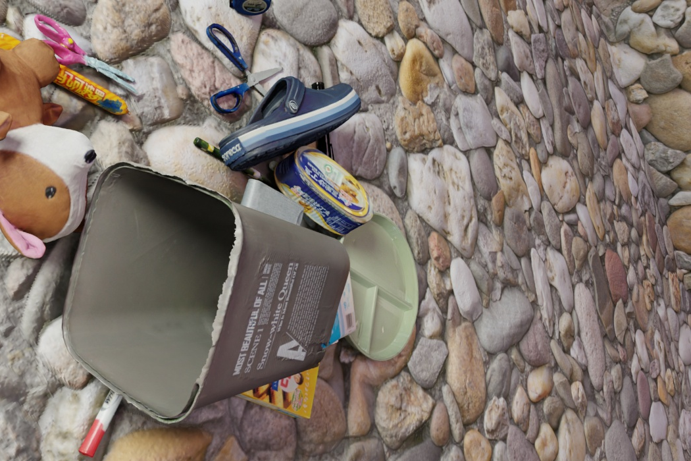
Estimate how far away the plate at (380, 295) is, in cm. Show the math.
Edges: (376, 213), (384, 360)
Physical size across the line of sight ≈ 22.9 cm
Size in pixels = √((384 − 376)² + (360 − 213)²) = 147 px
Focal length ≈ 600 px
Depth = focal length × physical size / size in pixels = 600 × 22.9 / 147 = 93.5 cm
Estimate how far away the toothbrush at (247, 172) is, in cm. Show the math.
Edges: (193, 139), (277, 188)
Physical size across the line of sight ≈ 13.1 cm
Size in pixels = √((277 − 193)² + (188 − 139)²) = 97 px
Depth = focal length × physical size / size in pixels = 600 × 13.1 / 97 = 81.0 cm
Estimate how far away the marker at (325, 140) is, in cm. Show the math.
Edges: (316, 82), (325, 154)
Physical size across the line of sight ≈ 11.2 cm
Size in pixels = √((325 − 316)² + (154 − 82)²) = 73 px
Depth = focal length × physical size / size in pixels = 600 × 11.2 / 73 = 92.1 cm
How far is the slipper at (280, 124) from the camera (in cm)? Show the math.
Edges: (219, 151), (355, 91)
Physical size across the line of sight ≈ 20.1 cm
Size in pixels = √((355 − 219)² + (151 − 91)²) = 149 px
Depth = focal length × physical size / size in pixels = 600 × 20.1 / 149 = 80.9 cm
